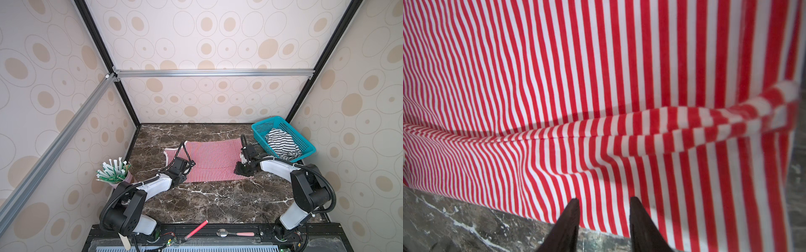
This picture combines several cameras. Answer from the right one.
gripper aim correction toward the cloth seen at (599, 65) (meters; positive means right and up):
(0.00, 0.08)
gripper approach offset of the cloth seen at (599, 65) (meters):
0.04
